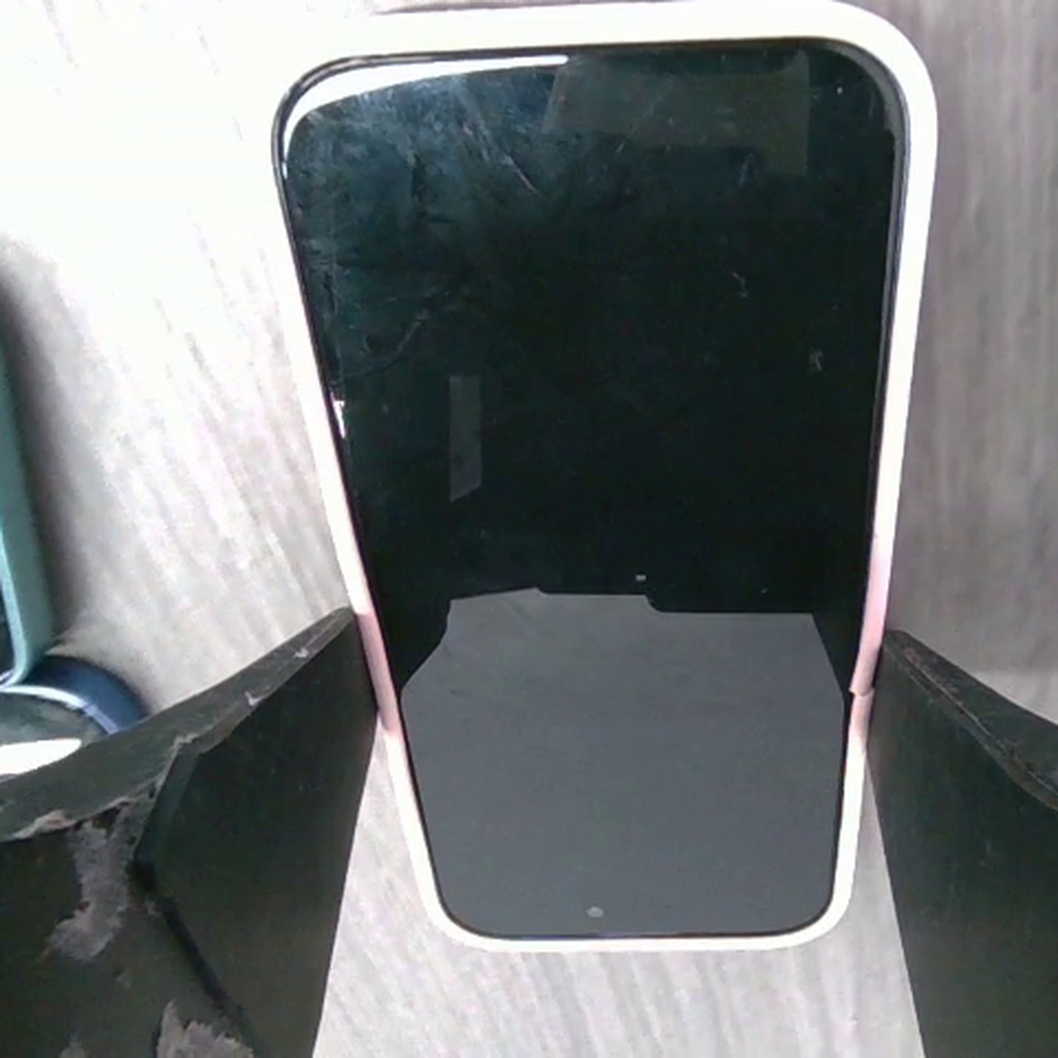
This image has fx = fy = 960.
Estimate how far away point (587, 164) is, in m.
0.104
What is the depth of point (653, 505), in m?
0.125
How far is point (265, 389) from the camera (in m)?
0.135
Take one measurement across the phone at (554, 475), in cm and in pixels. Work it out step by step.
Actual size: about 7.4 cm
Edges: (323, 478), (898, 473)
Size in the image = sqrt((898 - 323)^2 + (478 - 473)^2) = 575 px
